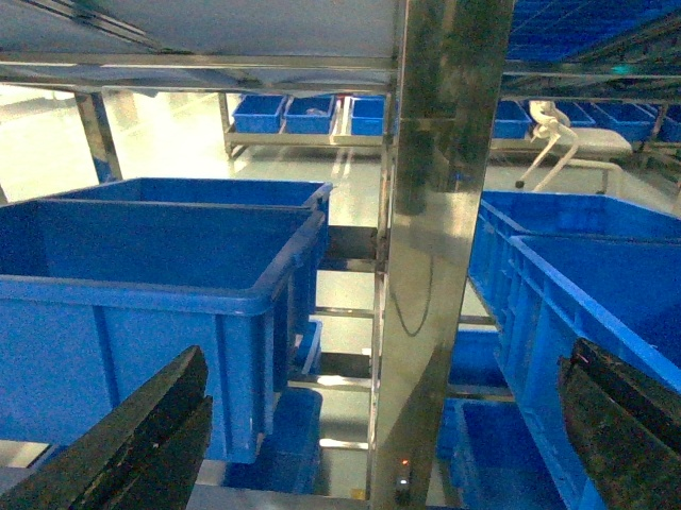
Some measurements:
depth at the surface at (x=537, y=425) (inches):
17.1
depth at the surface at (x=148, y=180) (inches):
40.2
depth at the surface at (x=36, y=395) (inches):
15.0
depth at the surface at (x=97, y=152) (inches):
37.9
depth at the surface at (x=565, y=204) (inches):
38.3
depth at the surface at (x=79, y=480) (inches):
2.5
